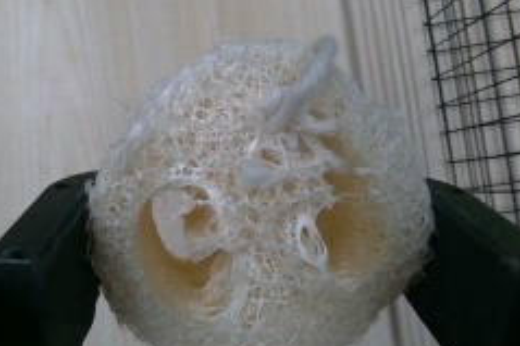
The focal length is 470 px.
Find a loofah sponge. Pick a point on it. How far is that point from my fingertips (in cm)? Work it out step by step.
Where the fingertips would meet: pixel (241, 194), depth ~ 11.2 cm
Loofah sponge: pixel (260, 212), depth ~ 6.9 cm
Forward = object depth - fingertip depth = 6.9 - 11.2 = -4.3 cm
Right of the fingertips ~ -0.1 cm
Down from the fingertips ~ 0.0 cm
Straight-line distance = sqrt(forward**2 + right**2 + down**2) = sqrt((-4.3)**2 + (-0.1)**2 + 0.0**2) = 4.3 cm
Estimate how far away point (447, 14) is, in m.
0.225
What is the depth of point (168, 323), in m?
0.074
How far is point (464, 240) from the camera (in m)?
0.073
